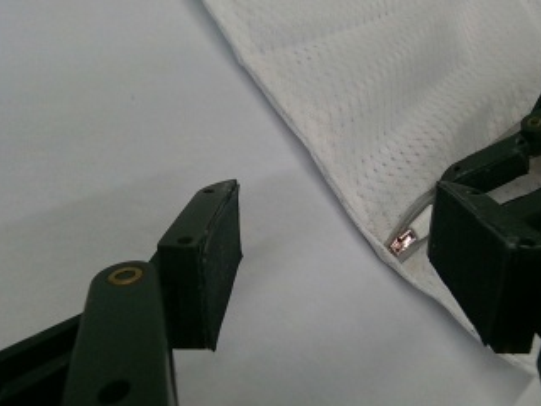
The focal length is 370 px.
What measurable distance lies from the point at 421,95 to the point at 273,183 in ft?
0.360

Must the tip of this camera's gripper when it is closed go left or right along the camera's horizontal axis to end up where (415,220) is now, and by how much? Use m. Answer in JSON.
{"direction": "right", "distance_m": 0.048}

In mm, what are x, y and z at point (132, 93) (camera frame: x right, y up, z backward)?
(-56, 45, -153)

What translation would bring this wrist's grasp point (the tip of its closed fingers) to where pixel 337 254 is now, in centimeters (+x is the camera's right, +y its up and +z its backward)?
(0.9, -1.5, -3.9)

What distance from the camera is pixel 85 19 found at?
0.527 feet

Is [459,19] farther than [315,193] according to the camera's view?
Yes

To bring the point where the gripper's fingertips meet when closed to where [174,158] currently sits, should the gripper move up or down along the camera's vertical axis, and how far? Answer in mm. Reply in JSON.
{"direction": "up", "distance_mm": 24}

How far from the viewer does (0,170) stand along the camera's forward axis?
0.426ft

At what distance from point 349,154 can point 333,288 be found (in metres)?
0.064

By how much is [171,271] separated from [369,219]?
108mm

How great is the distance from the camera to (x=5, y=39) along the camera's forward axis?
0.148 metres

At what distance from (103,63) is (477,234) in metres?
0.152

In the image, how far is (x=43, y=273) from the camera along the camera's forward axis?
0.397ft

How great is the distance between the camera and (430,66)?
21.2 cm

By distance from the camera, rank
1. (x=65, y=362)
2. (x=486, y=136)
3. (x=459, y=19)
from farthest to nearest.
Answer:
(x=459, y=19) → (x=486, y=136) → (x=65, y=362)

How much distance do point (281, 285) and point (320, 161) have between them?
5.9 centimetres

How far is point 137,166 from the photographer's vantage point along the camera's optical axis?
142 mm

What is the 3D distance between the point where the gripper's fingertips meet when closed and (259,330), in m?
0.050

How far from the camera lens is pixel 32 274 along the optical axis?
120 mm

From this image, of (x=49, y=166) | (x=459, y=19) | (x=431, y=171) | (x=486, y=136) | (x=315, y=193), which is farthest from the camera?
(x=459, y=19)

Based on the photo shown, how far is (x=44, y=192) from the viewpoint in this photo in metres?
0.131

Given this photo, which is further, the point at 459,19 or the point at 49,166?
the point at 459,19

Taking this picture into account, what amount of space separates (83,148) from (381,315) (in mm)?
132

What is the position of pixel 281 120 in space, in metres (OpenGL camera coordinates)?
(0.005, 0.038, -0.168)

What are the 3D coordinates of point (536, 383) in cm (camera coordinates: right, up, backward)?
(11.7, -7.9, -15.1)

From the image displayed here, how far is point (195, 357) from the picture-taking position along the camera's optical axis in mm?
123

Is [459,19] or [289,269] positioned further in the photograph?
[459,19]
